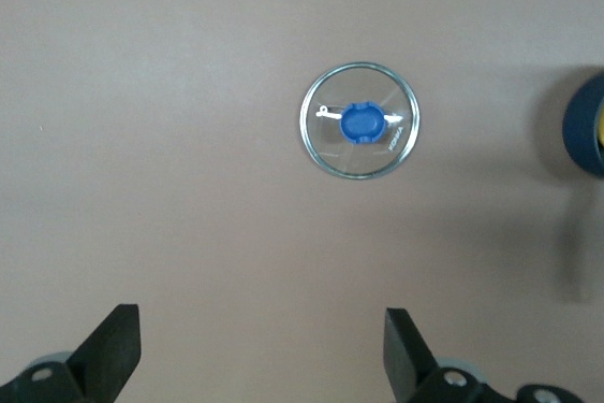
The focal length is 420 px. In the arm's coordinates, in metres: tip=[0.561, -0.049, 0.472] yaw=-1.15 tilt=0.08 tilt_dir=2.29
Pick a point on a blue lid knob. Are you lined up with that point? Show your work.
Blue lid knob: pixel (363, 121)
Spot straight below the gripper: (307, 179)
Gap right in the image ≈ 0.080 m
Gap up in the image ≈ 0.086 m
Image right, in the arm's axes = (cos(yaw), sin(yaw)) = (cos(-1.15), sin(-1.15)) = (0.408, -0.913)
Image up, in the arm's axes = (-sin(yaw), cos(yaw)) = (0.913, 0.408)
Move = gap right · image right + gap up · image up = 0.080 · (0.408, -0.913) + 0.086 · (0.913, 0.408) = (0.111, -0.038) m
Goal = tip + move = (0.561, -0.049) + (0.111, -0.038) = (0.672, -0.087) m
Length of the move = √(0.111² + (-0.038)²) = 0.117 m
Lined up (within 0.02 m)? 0.117 ≥ 0.02, so no
